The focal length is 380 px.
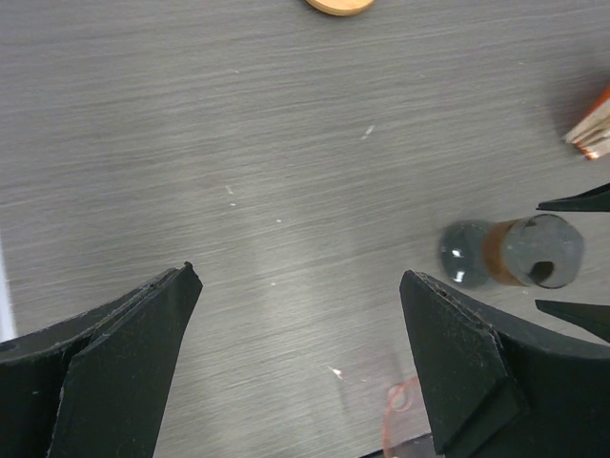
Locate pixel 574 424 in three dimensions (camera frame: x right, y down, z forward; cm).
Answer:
(4.4, 3.2, 6.0)

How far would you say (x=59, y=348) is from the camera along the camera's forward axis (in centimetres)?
7.1

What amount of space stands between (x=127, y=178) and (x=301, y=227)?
203 mm

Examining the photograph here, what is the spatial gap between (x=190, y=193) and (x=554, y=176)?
484 mm

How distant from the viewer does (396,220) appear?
464 millimetres

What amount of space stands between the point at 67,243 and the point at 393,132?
1.313ft

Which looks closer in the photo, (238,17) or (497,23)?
(238,17)

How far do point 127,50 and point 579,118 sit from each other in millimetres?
608

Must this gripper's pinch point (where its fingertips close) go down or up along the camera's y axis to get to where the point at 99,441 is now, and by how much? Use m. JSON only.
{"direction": "down", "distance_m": 0.028}

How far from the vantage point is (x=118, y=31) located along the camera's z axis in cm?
43.0

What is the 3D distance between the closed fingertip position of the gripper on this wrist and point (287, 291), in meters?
0.288

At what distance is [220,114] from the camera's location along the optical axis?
44.0 centimetres

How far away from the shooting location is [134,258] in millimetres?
407

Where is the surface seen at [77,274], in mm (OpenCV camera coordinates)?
(-243, 46, 395)

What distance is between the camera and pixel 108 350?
0.085 metres

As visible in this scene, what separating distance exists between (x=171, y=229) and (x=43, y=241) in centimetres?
13.1

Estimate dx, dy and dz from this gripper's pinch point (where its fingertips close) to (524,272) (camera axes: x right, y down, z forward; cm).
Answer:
(21.1, 2.1, 20.3)

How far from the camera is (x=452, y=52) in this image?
0.504 meters

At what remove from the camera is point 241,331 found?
41.8cm

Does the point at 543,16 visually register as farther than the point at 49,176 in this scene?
Yes

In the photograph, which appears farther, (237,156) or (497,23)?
(497,23)

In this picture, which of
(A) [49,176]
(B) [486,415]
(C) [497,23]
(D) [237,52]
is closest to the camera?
(B) [486,415]

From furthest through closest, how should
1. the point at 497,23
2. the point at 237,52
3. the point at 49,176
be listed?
the point at 497,23
the point at 237,52
the point at 49,176

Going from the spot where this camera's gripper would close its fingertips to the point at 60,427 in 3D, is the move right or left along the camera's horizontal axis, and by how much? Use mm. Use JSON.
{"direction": "left", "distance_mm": 42}

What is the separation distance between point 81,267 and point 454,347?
1.337ft

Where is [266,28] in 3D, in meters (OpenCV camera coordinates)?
(-0.049, -0.252, 0.462)

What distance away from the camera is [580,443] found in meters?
0.060
